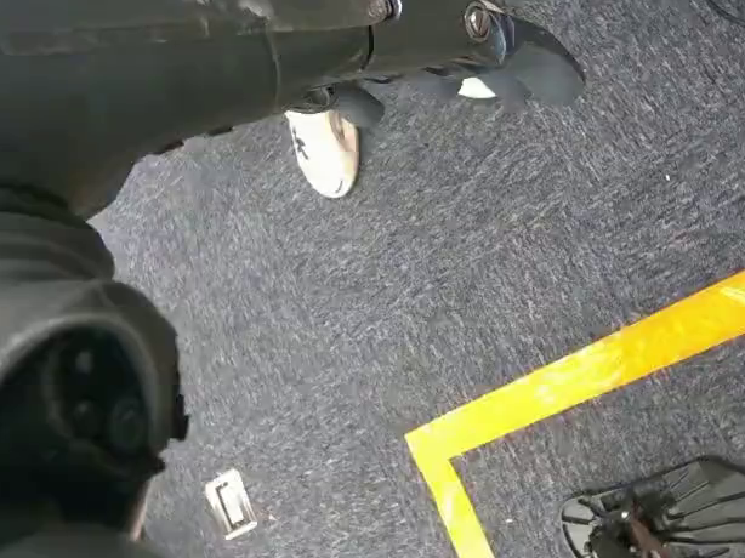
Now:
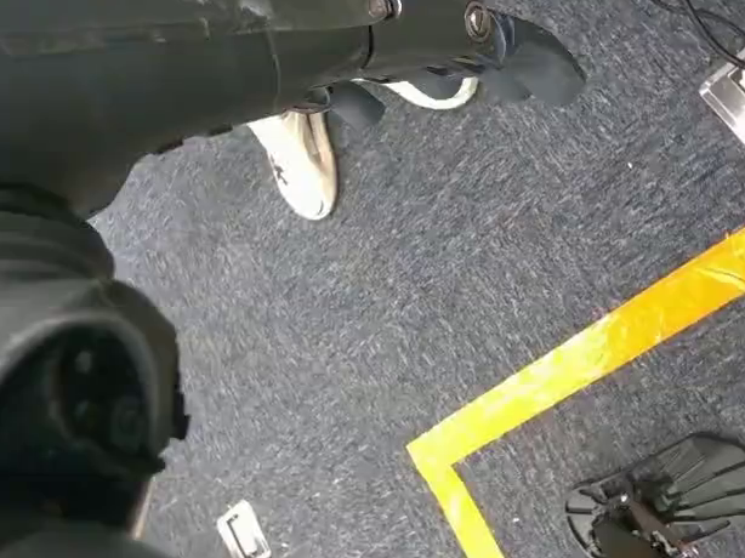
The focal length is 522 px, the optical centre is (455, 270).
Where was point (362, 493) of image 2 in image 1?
[355, 476]
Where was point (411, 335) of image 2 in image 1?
[421, 325]
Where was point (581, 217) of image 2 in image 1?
[610, 225]
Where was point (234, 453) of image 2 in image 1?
[228, 421]
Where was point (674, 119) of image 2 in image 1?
[719, 135]
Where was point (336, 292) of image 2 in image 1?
[347, 273]
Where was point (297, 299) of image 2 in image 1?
[307, 275]
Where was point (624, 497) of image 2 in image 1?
[624, 514]
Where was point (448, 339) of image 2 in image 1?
[458, 333]
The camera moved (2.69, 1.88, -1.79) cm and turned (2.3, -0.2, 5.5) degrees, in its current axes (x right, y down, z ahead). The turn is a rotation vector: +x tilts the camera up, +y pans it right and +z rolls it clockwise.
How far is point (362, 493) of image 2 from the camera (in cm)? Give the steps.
In image 1: (355, 476)
Lens distortion: small
Corrected for the turn = (355, 476) rotated by (-2.3, 0.2, -5.5) degrees = (377, 509)
Parallax in y = 509 − 493 = 16 px
Pixels from centre = 509 − 270 = 239 px
Depth = (focal length × move down − pixels from centre × move ahead) ÷ parallax = (522 × 1.88 − 239 × (-1.79)) ÷ 16 = (981.36 − (-427.81)) ÷ 16 = 1409.17 ÷ 16 = 88.1 cm
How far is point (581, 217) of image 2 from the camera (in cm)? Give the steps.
In image 1: (610, 225)
Lens distortion: small
Corrected for the turn = (610, 225) rotated by (-2.3, 0.2, -5.5) degrees = (607, 231)
Parallax in x = 607 − 581 = 26 px
Pixels from centre = 607 − 455 = 152 px
Depth = (focal length × move right − pixels from centre × move ahead) ÷ parallax = (522 × 2.69 − 152 × (-1.79)) ÷ 26 = (1404.18 − (-272.08)) ÷ 26 = 1676.26 ÷ 26 = 64.5 cm
